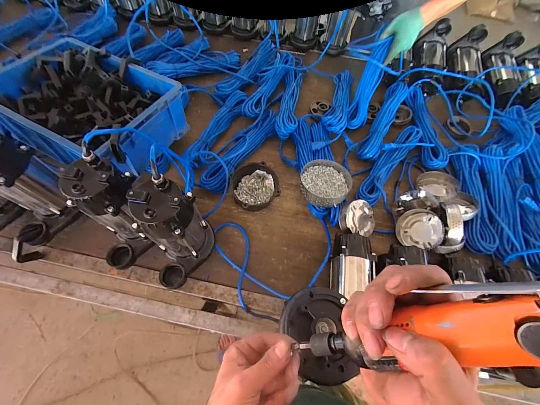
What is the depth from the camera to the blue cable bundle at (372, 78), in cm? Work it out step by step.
Opposite edges: (387, 38), (352, 129)
Actual span parallel to the image plane: about 32.4 cm
Apparent span = sqrt((387 - 352)^2 + (129 - 38)^2) = 97 px
Focal length: about 240 px
Distance from the camera = focal length * actual span / apparent span = 240 * 32.4 / 97 = 80.2 cm
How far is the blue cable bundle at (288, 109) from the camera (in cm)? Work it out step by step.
Opposite edges: (298, 70), (282, 140)
Actual span parallel to the image plane: about 24.8 cm
Apparent span = sqrt((298 - 282)^2 + (140 - 70)^2) = 72 px
Distance from the camera = focal length * actual span / apparent span = 240 * 24.8 / 72 = 82.7 cm
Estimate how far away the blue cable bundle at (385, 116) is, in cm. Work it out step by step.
Opposite edges: (403, 82), (363, 160)
Actual span parallel to the image plane: about 29.0 cm
Apparent span = sqrt((403 - 363)^2 + (160 - 82)^2) = 88 px
Distance from the camera = focal length * actual span / apparent span = 240 * 29.0 / 88 = 79.1 cm
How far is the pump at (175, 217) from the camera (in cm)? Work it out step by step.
Opposite edges: (150, 148), (201, 264)
Actual span parallel to the image plane: about 25.0 cm
Apparent span = sqrt((201 - 150)^2 + (264 - 148)^2) = 127 px
Distance from the camera = focal length * actual span / apparent span = 240 * 25.0 / 127 = 47.2 cm
